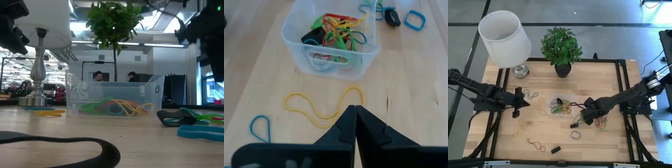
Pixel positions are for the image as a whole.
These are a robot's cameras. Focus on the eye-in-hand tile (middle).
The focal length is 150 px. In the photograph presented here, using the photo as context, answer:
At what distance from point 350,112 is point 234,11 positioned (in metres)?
0.398

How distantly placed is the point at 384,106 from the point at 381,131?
7.79 inches

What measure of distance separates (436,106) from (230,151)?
1.063 feet

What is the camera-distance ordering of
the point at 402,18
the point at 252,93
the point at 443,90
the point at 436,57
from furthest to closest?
the point at 402,18
the point at 436,57
the point at 443,90
the point at 252,93

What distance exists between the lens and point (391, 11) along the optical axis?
0.357 meters

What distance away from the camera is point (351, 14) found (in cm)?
37.0

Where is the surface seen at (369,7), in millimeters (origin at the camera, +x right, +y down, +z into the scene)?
(86, -193, 389)

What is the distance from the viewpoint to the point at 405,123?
0.242 m

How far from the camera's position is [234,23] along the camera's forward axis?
330mm

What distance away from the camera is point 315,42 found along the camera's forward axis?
0.287m

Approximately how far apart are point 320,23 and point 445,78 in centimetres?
26.9

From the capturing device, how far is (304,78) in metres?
0.271

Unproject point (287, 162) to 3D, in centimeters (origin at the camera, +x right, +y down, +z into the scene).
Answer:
(-1.2, 1.9, 3.6)

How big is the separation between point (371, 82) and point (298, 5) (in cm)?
19.4

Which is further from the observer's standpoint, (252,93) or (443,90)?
(443,90)

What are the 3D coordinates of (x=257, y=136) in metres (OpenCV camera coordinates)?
(-0.112, 0.076, 0.217)

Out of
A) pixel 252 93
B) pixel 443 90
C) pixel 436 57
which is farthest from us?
pixel 436 57

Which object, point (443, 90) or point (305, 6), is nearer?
point (443, 90)

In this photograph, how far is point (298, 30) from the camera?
0.293 m

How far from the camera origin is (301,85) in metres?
0.264

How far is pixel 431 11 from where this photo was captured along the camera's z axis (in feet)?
1.309

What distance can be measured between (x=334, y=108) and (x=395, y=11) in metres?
0.274

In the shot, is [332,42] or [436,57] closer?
[332,42]
